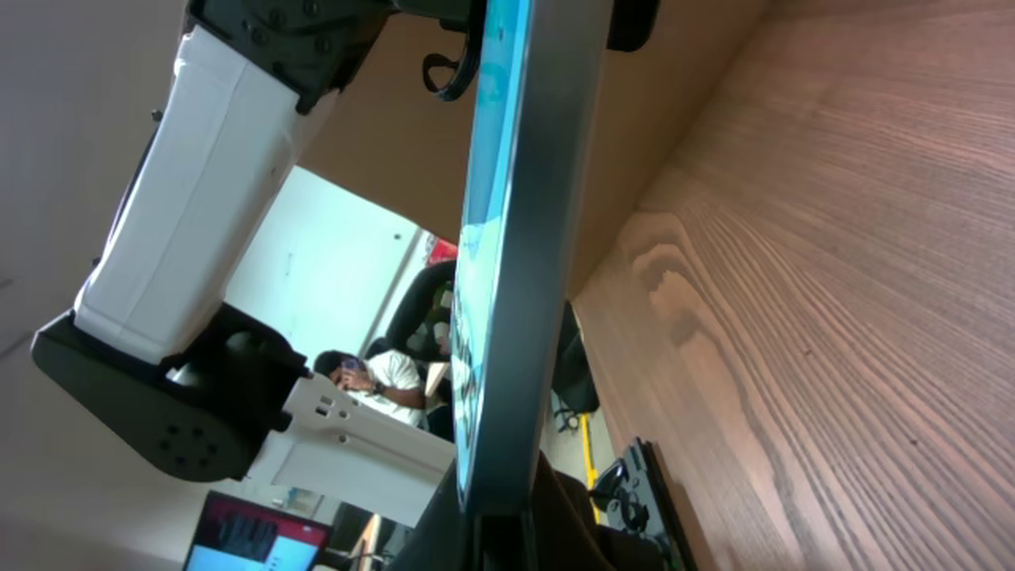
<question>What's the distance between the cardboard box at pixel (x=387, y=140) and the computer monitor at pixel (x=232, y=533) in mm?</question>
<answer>1256</answer>
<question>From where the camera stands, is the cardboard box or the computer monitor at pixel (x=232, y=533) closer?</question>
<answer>cardboard box</answer>
